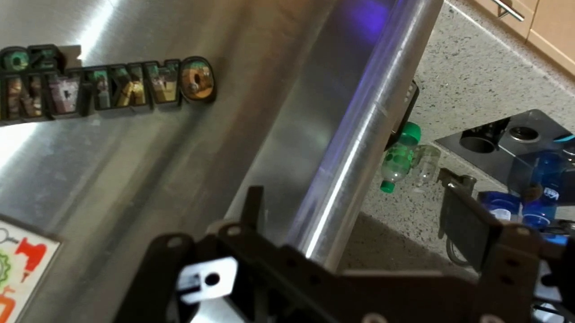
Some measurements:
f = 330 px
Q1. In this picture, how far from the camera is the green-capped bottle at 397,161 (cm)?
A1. 113.4 cm

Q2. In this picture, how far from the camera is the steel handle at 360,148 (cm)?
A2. 21.9 cm

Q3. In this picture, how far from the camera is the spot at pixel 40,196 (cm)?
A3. 20.7 cm

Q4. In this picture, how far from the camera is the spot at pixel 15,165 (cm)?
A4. 20.9 cm

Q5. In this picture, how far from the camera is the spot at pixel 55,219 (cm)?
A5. 20.5 cm

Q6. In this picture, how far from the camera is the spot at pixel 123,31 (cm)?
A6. 24.4 cm

